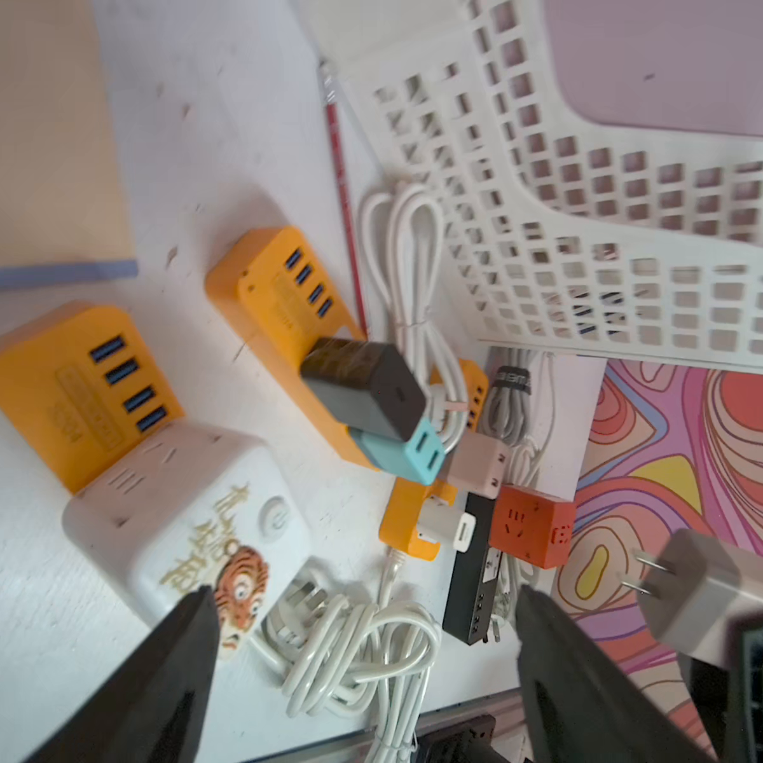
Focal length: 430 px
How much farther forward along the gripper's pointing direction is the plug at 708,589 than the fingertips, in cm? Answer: 4.7
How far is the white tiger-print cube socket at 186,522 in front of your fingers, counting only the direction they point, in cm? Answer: 3.5
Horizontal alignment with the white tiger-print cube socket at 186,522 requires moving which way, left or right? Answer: left
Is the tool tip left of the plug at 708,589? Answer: Yes.
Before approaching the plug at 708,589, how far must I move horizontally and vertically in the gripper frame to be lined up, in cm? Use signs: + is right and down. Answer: (13.1, 5.3)
